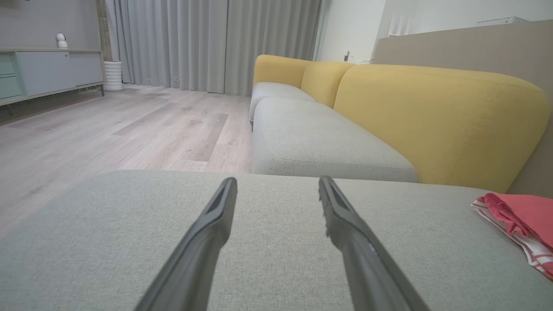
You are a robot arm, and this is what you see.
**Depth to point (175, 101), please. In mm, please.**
2679 mm

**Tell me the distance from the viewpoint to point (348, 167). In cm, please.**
68.4 cm

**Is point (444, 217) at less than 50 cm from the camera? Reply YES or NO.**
YES

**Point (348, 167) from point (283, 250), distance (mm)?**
483 mm

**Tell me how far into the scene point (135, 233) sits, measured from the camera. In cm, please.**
27.1 cm

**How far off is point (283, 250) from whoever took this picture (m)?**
0.269 m

